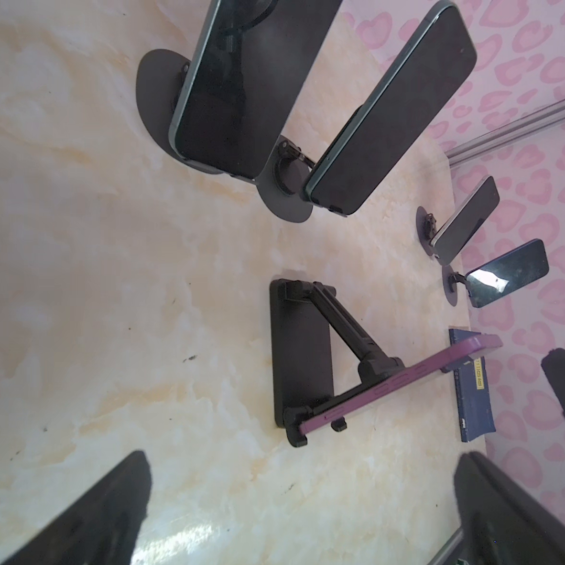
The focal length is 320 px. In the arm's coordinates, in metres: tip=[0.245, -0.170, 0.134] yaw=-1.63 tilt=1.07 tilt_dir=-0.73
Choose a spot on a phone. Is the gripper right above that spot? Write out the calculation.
Phone: pixel (262, 38)
Going straight down, the gripper lands at: (121, 436)
Gap right in the picture: about 0.009 m
Gap up in the picture: about 0.198 m
Picture right, in the arm's axes = (cos(yaw), sin(yaw)) = (cos(-1.63), sin(-1.63)) = (-0.059, -0.998)
Picture up, in the arm's axes = (-sin(yaw), cos(yaw)) = (0.998, -0.059)
Move = gap right * picture right + gap up * picture up = 0.009 * (-0.059, -0.998) + 0.198 * (0.998, -0.059) = (0.197, -0.021) m
Goal = tip + move = (0.245, -0.170) + (0.197, -0.021) = (0.442, -0.191) m
Length of the move = sqrt(0.197^2 + (-0.021)^2) = 0.198 m
Lined up (within 0.02 m)? 0.198 >= 0.02, so no
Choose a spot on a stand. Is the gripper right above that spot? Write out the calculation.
Stand: pixel (306, 309)
Going straight down, the gripper lands at: (121, 436)
Gap right in the picture: about 0.140 m
Gap up in the picture: about 0.087 m
Picture right, in the arm's axes = (cos(yaw), sin(yaw)) = (cos(-1.63), sin(-1.63)) = (-0.059, -0.998)
Picture up, in the arm's axes = (-sin(yaw), cos(yaw)) = (0.998, -0.059)
Move = gap right * picture right + gap up * picture up = 0.140 * (-0.059, -0.998) + 0.087 * (0.998, -0.059) = (0.079, -0.145) m
Goal = tip + move = (0.245, -0.170) + (0.079, -0.145) = (0.324, -0.315) m
Length of the move = sqrt(0.079^2 + (-0.145)^2) = 0.165 m
Lined up (within 0.02 m)? 0.165 >= 0.02, so no
